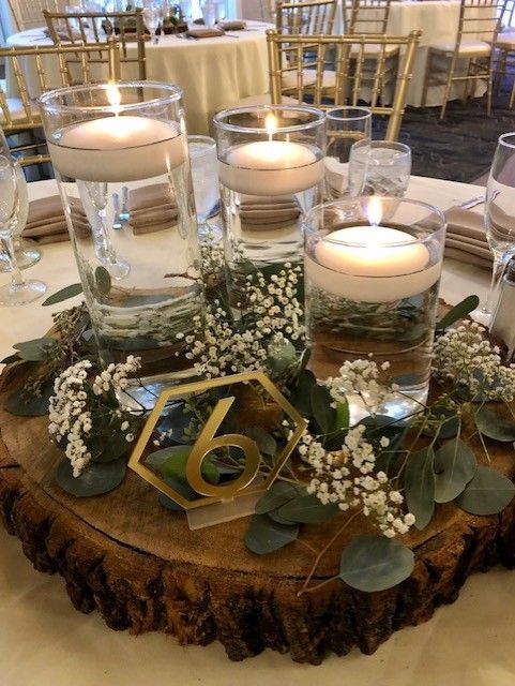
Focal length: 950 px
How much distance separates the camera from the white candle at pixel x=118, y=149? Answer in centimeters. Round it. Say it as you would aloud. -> seventy-one centimetres
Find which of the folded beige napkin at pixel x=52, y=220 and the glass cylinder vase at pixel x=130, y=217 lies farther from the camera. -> the folded beige napkin
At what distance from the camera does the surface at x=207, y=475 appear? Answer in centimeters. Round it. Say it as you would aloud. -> seventy-one centimetres
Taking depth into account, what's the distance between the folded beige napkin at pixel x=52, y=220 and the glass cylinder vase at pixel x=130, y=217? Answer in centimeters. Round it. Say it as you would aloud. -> thirty-eight centimetres
